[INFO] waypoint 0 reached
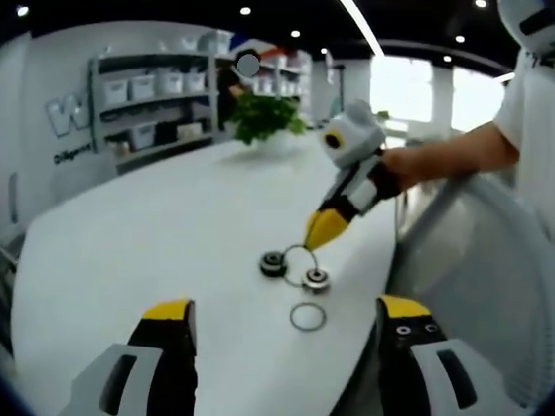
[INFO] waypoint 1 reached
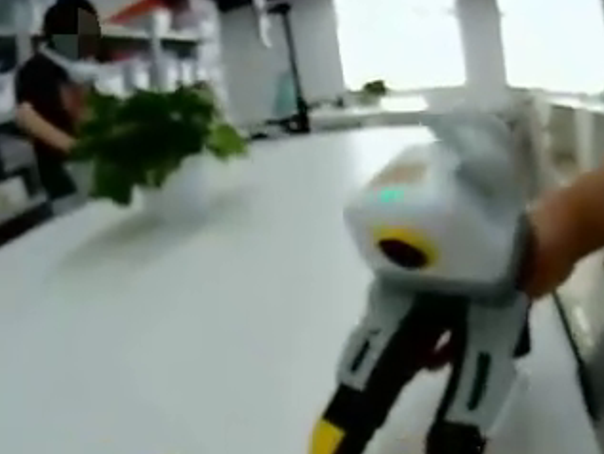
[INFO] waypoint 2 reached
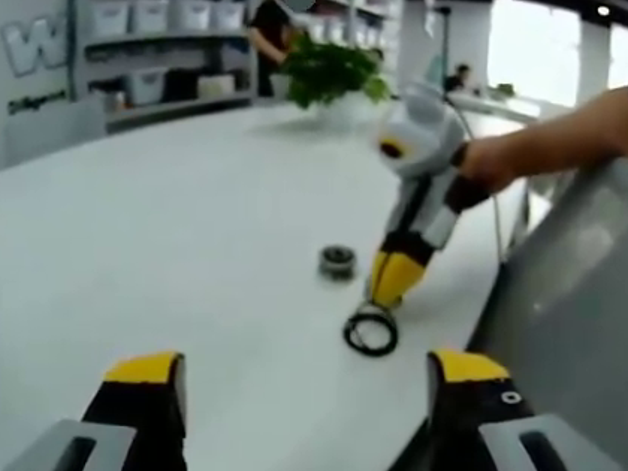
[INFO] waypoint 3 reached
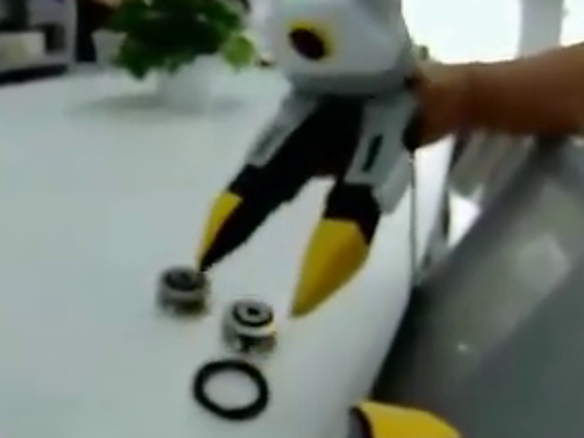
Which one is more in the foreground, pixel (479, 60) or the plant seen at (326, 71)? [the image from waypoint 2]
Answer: the plant seen at (326, 71)
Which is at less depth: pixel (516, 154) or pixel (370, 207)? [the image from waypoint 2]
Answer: pixel (516, 154)
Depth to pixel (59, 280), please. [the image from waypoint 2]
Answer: 11.3 inches
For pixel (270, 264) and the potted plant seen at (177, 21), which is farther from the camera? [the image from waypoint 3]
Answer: the potted plant seen at (177, 21)
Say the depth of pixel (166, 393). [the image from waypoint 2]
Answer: 3.2 inches
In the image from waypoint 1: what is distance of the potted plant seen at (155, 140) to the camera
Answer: 27.4 inches
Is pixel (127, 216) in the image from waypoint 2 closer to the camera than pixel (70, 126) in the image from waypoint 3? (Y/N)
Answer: Y
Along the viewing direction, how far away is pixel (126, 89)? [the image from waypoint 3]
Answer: 43.5 inches
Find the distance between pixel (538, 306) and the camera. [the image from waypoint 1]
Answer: 13.8 inches
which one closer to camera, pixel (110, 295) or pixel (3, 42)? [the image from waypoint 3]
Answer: pixel (110, 295)
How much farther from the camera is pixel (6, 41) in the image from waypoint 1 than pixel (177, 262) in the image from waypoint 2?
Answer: 55.9 inches
